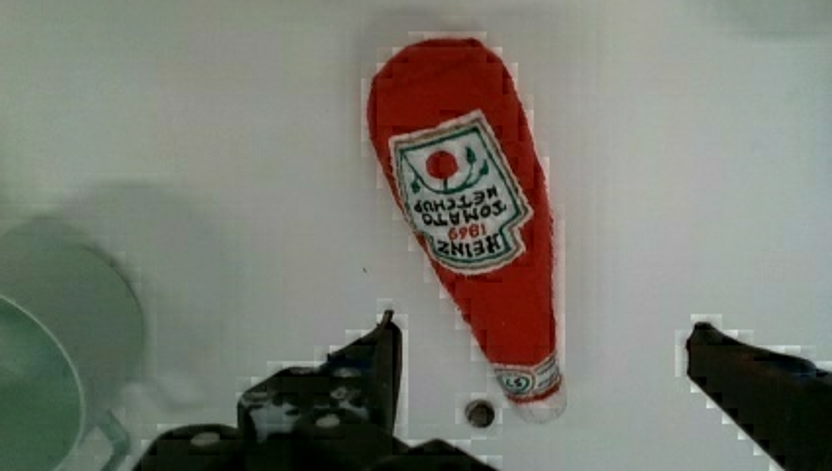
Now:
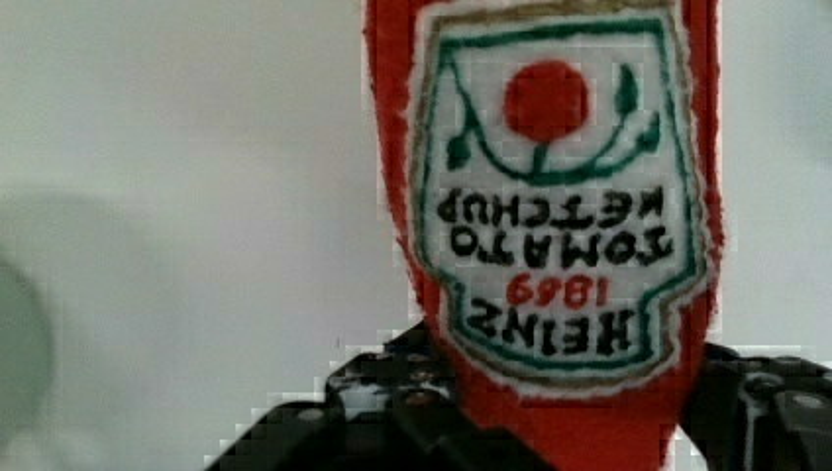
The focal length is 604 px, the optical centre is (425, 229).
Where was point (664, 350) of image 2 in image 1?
moved
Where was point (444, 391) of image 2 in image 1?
on the gripper
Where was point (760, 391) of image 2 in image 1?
on the gripper
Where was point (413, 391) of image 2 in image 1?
on the gripper
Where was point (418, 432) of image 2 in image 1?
on the gripper
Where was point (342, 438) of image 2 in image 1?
on the gripper
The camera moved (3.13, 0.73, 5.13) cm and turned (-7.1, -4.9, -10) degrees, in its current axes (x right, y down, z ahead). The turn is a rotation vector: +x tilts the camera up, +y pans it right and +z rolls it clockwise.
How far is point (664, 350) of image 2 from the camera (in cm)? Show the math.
Same point in image 1: it moved, so can't triangulate
Depth ≈ 11.9 cm
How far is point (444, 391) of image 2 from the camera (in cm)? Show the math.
Same point in image 1: it moves with the camera, so can't triangulate
Depth ≈ 11.4 cm
